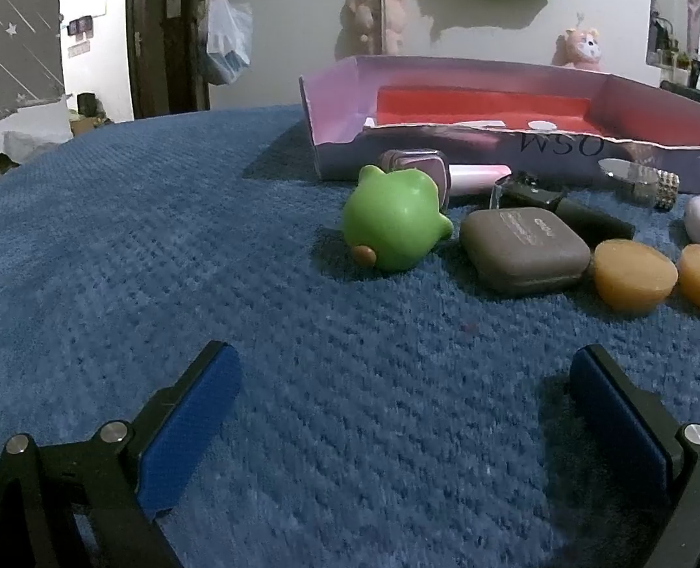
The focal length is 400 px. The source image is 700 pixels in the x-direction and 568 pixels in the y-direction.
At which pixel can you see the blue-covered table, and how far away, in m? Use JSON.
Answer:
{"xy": [82, 273], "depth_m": 0.173}

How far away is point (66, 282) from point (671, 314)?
276 mm

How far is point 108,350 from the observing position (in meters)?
0.13

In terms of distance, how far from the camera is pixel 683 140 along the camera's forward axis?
24.4 centimetres

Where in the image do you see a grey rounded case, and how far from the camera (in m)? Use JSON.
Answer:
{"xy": [524, 251], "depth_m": 0.140}

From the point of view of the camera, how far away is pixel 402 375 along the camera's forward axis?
11.9 centimetres

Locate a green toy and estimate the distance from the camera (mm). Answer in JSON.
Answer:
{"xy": [391, 225], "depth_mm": 151}

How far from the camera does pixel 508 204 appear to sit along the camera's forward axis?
0.19 m

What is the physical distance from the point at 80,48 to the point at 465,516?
5.13 metres

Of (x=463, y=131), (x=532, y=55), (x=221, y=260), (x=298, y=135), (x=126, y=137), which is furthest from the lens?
(x=532, y=55)

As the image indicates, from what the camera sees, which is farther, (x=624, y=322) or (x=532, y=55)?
(x=532, y=55)

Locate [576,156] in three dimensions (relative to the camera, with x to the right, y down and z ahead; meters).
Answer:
(0.142, -0.079, 0.215)

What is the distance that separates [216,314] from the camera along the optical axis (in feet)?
0.48

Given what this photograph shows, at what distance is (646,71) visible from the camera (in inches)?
43.77

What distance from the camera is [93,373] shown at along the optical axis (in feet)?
0.39

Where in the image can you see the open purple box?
[336,131]

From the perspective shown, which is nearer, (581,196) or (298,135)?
(581,196)

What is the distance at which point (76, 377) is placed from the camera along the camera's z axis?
0.12 m

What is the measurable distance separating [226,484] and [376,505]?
3.8cm

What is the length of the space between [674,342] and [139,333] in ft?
0.66

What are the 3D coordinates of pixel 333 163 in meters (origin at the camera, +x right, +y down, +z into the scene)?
(-0.011, -0.075, 0.241)
